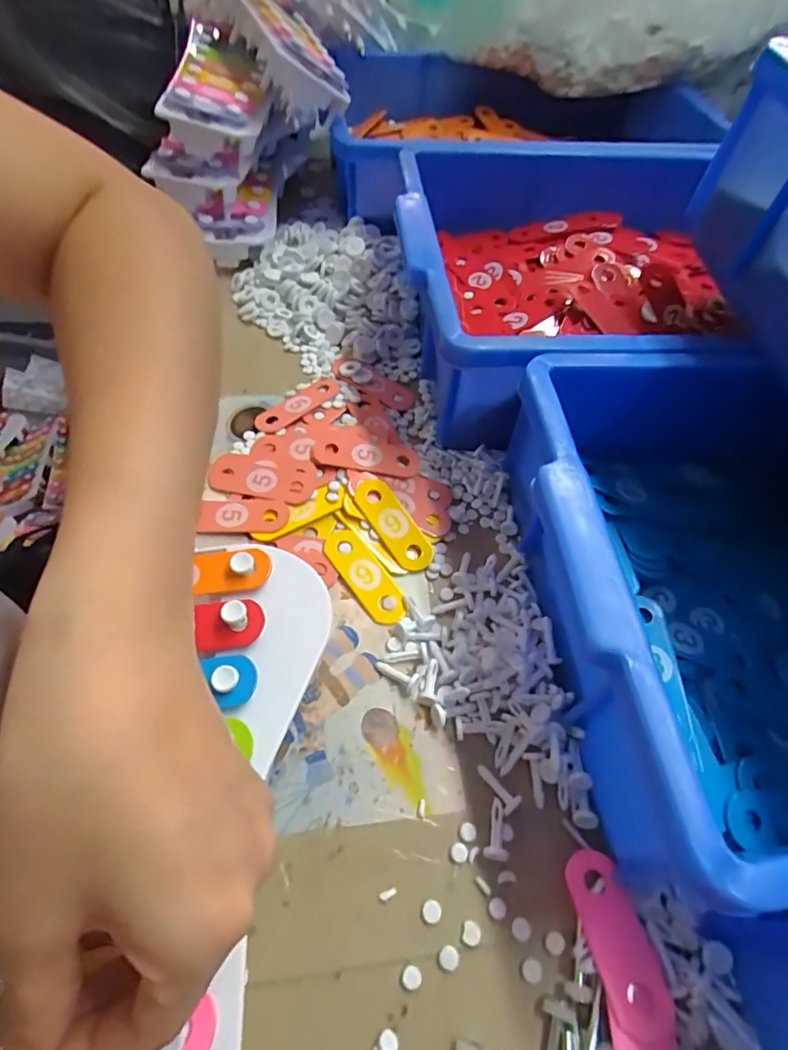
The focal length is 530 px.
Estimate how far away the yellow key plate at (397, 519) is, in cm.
31.9
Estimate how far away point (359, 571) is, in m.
0.298
